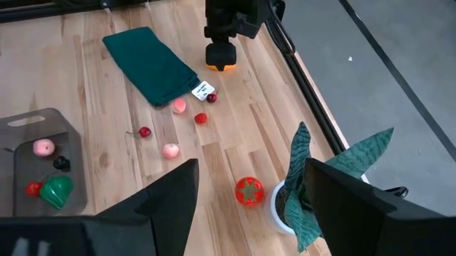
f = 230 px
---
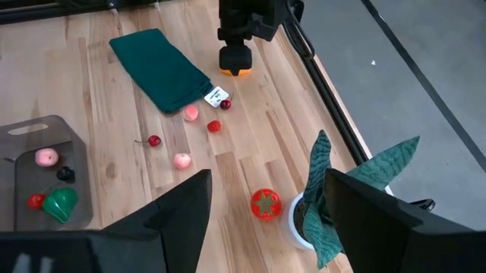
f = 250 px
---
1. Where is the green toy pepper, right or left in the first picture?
left
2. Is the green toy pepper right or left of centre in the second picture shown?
left
